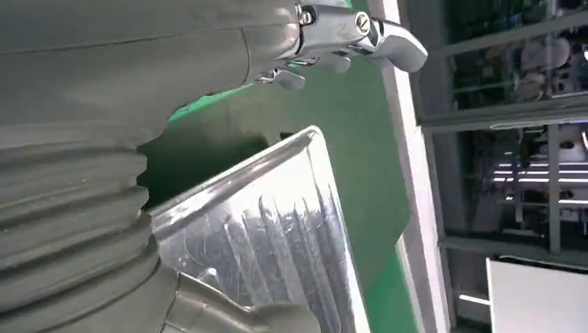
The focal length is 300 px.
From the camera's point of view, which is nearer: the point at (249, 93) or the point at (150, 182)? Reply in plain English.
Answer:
Of the point at (249, 93) and the point at (150, 182), the shallower in depth is the point at (150, 182).
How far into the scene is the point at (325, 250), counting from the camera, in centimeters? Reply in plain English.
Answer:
The depth of the point at (325, 250) is 34.6 cm.
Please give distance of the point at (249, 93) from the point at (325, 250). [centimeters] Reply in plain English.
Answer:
The 3D distance between the point at (249, 93) and the point at (325, 250) comes to 20.7 cm.
